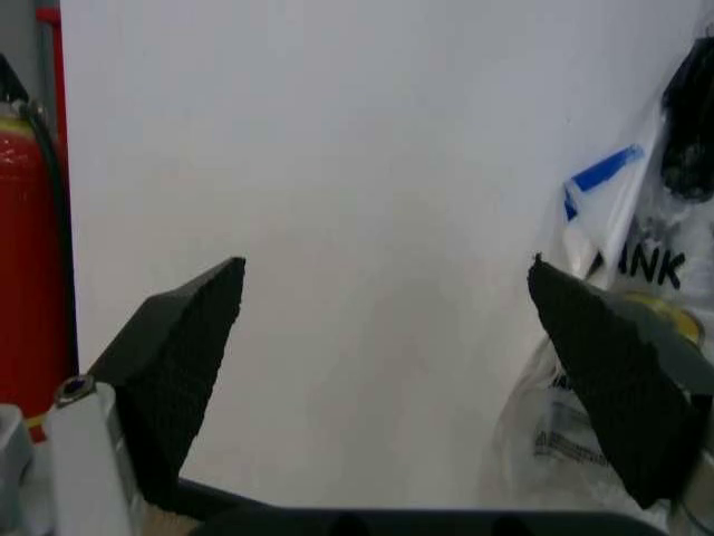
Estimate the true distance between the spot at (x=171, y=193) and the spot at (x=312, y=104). 221 mm.
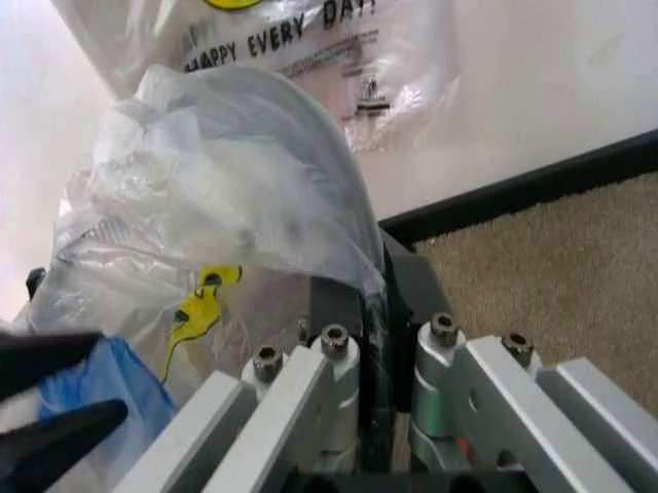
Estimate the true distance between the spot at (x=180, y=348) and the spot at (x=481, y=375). 130 mm.
